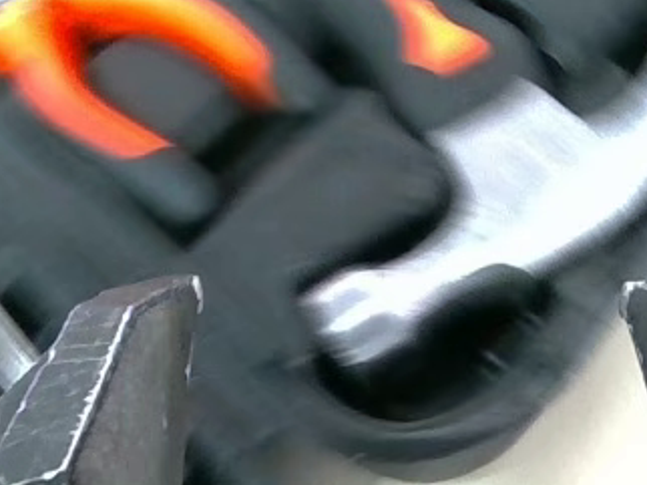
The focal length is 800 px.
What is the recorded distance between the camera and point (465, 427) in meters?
0.125

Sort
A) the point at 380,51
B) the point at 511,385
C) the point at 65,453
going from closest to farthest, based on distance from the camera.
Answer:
the point at 65,453 < the point at 511,385 < the point at 380,51

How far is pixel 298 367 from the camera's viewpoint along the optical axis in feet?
0.454

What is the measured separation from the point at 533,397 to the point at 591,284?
0.023 metres

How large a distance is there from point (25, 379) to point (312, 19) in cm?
13.4

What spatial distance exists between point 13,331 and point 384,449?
8.7 cm

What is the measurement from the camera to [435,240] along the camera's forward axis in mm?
151

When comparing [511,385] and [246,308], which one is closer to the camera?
[511,385]

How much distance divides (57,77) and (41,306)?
6.0 cm

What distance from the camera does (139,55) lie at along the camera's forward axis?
0.655ft

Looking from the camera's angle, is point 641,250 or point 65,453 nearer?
point 65,453

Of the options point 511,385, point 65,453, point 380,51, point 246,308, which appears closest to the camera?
point 65,453

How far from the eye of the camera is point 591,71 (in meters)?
0.162

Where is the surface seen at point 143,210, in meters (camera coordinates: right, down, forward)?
(-0.037, -0.007, 0.168)

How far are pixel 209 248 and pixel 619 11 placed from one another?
0.099 meters

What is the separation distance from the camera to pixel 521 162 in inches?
5.99

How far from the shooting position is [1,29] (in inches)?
8.26

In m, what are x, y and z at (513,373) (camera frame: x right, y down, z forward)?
(0.031, 0.021, 0.129)

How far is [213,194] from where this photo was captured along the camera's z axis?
0.169 m

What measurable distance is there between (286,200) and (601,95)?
66 millimetres

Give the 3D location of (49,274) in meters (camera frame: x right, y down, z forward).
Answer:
(-0.057, 0.007, 0.168)

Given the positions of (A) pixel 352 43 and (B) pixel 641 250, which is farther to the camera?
(A) pixel 352 43

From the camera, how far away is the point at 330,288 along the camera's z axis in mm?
149
